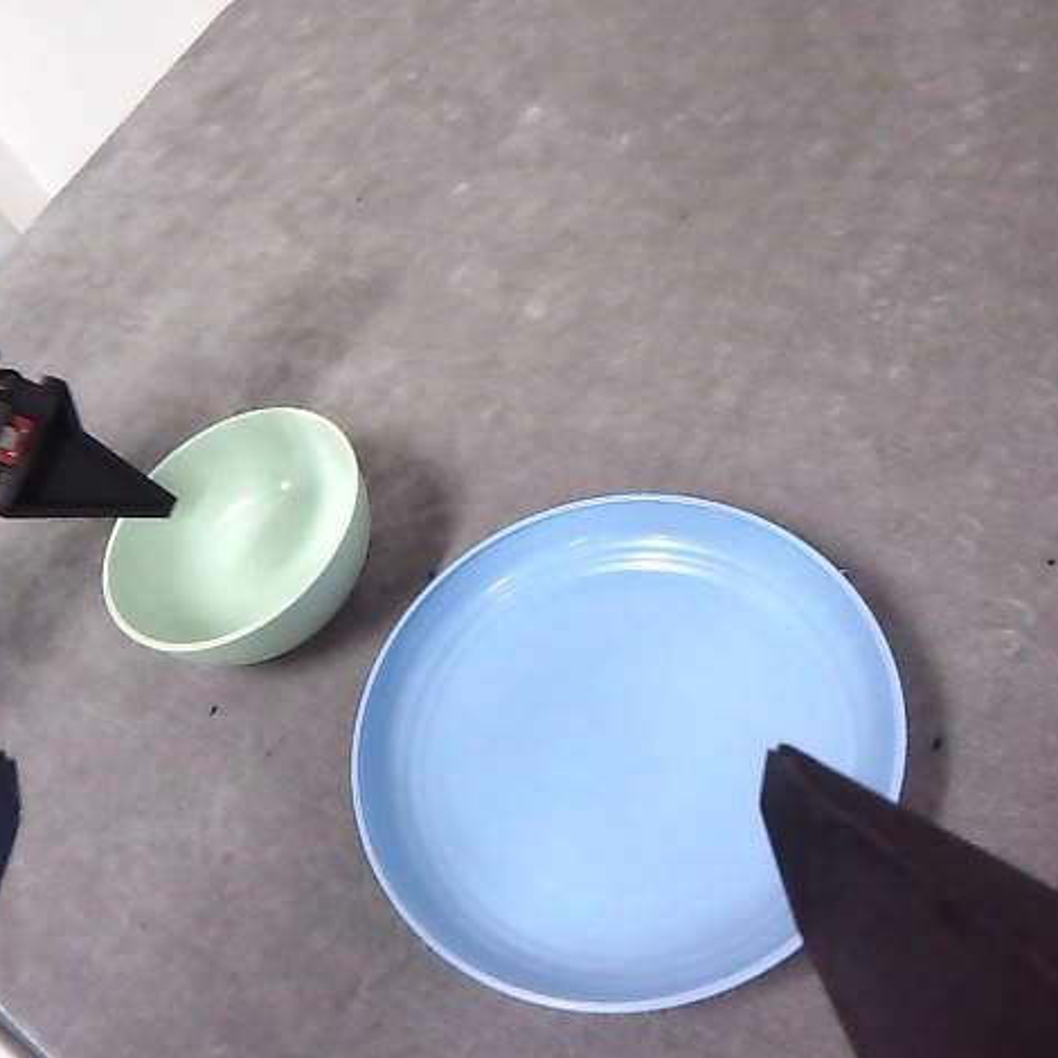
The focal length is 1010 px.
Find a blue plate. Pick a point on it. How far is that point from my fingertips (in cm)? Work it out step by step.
Where the fingertips would meet: pixel (397, 780), depth ≈ 12.3 cm
Blue plate: pixel (579, 698), depth ≈ 40.0 cm
Ahead = object depth - fingertip depth = 40.0 - 12.3 = 27.7 cm
Right of the fingertips ≈ 7.4 cm
Down from the fingertips ≈ 3.4 cm
Total distance = √(ahead² + right² + down²) = √(27.7² + 7.4² + 3.4²) = 28.9 cm
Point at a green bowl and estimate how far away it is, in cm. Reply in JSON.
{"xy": [232, 579], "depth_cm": 50.6}
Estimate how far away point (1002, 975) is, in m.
0.08
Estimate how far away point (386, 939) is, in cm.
38.2
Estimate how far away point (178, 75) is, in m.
0.90
